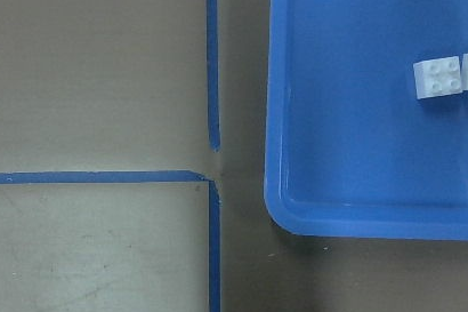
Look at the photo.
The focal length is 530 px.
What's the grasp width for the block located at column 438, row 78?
3.8 cm
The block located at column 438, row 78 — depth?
45.9 cm
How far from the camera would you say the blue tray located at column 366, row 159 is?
48.5 cm
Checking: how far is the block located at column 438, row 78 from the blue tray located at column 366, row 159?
9.2 cm
